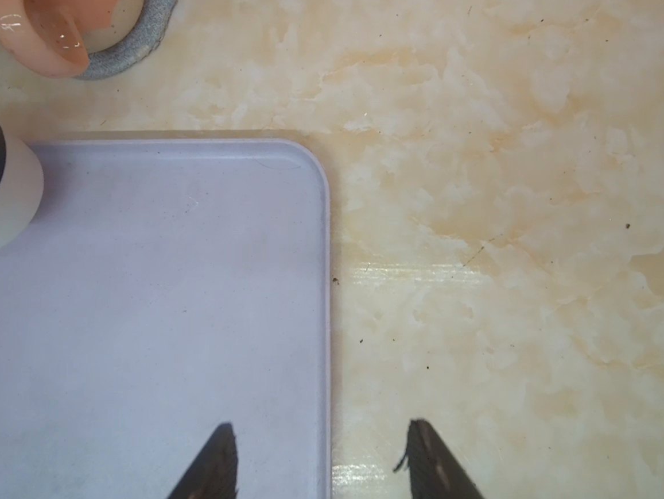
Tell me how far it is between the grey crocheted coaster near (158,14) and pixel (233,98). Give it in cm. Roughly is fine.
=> 8 centimeters
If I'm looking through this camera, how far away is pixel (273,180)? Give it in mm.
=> 245 millimeters
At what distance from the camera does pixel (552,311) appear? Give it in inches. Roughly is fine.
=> 10 inches
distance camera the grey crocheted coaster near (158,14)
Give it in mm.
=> 250 millimeters
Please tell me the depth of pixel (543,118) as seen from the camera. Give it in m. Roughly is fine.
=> 0.25 meters
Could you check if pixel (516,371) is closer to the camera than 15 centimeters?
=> nope
